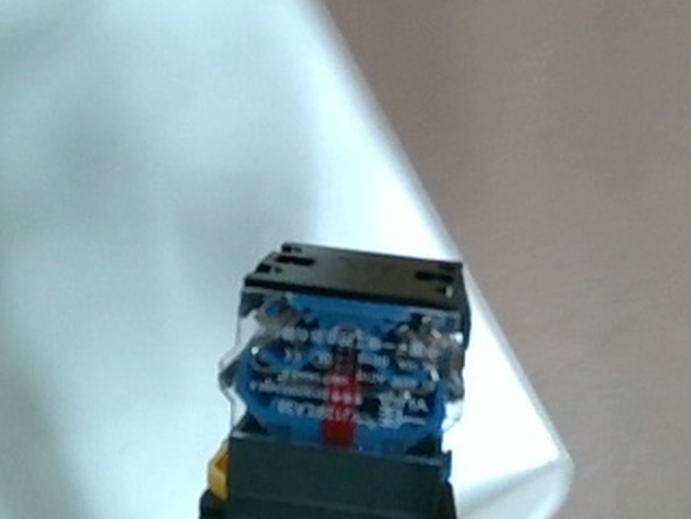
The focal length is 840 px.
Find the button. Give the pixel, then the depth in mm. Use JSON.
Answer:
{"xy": [343, 382], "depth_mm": 130}

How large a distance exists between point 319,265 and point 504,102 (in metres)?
0.245

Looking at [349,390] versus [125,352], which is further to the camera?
[125,352]

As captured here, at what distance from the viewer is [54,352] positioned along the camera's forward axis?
1.008ft

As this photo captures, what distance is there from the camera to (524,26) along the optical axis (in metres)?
0.365

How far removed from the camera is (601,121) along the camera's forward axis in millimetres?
366

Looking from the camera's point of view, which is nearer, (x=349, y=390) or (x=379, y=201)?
(x=349, y=390)

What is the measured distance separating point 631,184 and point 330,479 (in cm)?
27.9

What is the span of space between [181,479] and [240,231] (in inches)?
3.64

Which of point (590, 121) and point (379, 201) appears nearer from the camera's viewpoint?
point (379, 201)

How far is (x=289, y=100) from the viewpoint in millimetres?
303

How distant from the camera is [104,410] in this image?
1.011 ft

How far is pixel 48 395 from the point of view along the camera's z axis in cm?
30.8

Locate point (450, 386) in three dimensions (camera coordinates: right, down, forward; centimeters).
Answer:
(1.6, 2.0, 13.0)

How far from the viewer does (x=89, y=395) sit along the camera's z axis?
0.308 m

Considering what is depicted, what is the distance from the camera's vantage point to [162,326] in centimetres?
30.7

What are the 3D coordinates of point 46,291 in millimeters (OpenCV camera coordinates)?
(-107, 11, 306)

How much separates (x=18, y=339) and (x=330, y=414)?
0.211m
